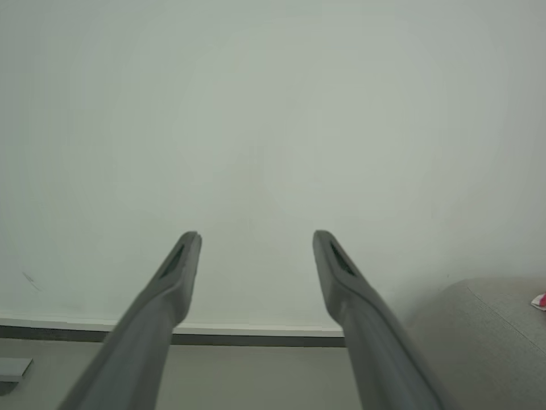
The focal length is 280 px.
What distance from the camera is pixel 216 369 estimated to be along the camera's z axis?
25.58 inches

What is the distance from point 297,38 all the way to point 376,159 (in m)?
0.28

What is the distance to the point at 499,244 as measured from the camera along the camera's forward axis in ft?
2.50

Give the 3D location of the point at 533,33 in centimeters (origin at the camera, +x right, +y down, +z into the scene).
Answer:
(52.1, -34.3, 57.0)

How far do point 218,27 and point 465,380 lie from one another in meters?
0.78

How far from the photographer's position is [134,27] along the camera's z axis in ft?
1.45

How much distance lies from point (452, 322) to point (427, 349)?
0.09m

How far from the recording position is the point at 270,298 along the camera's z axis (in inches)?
27.27

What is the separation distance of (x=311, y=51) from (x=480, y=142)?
432 millimetres

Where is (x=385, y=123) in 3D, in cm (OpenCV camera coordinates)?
(22.6, -16.5, 58.3)

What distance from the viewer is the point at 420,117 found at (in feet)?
1.94

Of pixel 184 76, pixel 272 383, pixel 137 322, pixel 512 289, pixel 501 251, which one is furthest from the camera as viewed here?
pixel 501 251

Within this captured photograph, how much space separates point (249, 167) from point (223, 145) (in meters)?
0.07

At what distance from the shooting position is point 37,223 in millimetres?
514

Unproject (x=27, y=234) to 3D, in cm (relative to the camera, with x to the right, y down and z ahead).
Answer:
(-51.1, 6.1, 51.8)

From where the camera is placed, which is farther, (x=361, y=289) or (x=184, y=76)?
(x=184, y=76)

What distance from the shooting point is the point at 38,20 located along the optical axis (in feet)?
1.34

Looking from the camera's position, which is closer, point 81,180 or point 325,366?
point 81,180

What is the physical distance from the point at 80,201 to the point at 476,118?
0.84m

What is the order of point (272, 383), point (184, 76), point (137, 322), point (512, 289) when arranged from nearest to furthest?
point (137, 322) < point (184, 76) < point (512, 289) < point (272, 383)

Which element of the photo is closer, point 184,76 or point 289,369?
point 184,76

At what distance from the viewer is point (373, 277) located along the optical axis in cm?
72.7

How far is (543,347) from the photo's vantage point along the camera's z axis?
1.461ft
